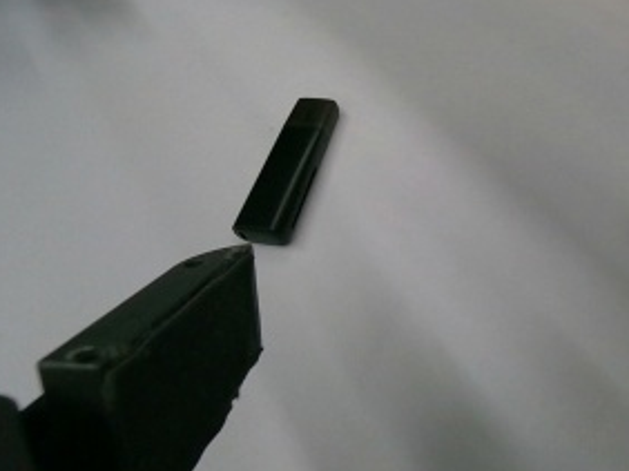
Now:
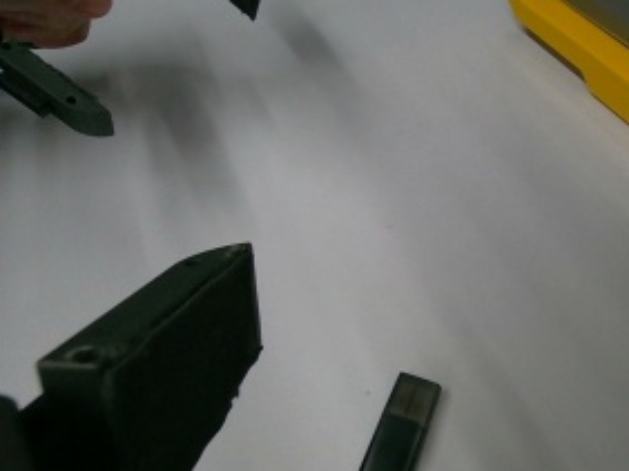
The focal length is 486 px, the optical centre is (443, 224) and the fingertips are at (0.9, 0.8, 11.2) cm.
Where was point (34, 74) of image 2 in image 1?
out of view
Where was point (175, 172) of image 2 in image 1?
[61, 4]
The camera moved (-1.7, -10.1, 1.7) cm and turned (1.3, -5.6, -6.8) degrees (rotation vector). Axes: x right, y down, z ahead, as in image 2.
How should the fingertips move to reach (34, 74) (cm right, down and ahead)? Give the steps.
Match in image 1: out of view, so can't triangulate
Depth ~ 18.1 cm
Right of the camera ~ -15.4 cm
Down from the camera ~ -5.6 cm
Offset = (right, down, depth) - fingertips = (-15.4, -5.6, 18.1) - (0.9, 0.8, 11.2) = (-16.3, -6.4, 6.9) cm
If I closed now, would that point be between the fingertips? no
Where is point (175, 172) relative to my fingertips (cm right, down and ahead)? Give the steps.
Match in image 1: (61, 4)
Lens distortion: small
With the camera's turn undone = (61, 4) rotated by (-1.3, 5.6, 6.8) degrees = (161, -7)
Parallax in y = -7 - 172 = -179 px
Pixels from centre = -7 - 224 = -231 px
Depth = (focal length * move down - pixels from centre * move ahead) / parallax = (486 * (-10.1) - (-231) * 1.7) / (-179) = (-4908.6 - (-392.7)) / (-179) = -4515.9 / (-179) = 25.2 cm
Right of the camera = (x - centre x) * depth / focal length = (175 - 443) * 25.2 / 486 = -13.9 cm
Down from the camera = (y - centre y) * depth / focal length = (172 - 224) * 25.2 / 486 = -2.7 cm
Offset = (right, down, depth) - fingertips = (-13.9, -2.7, 25.2) - (0.9, 0.8, 11.2) = (-14.8, -3.5, 14.0) cm
If I closed now, would that point be between the fingertips? no
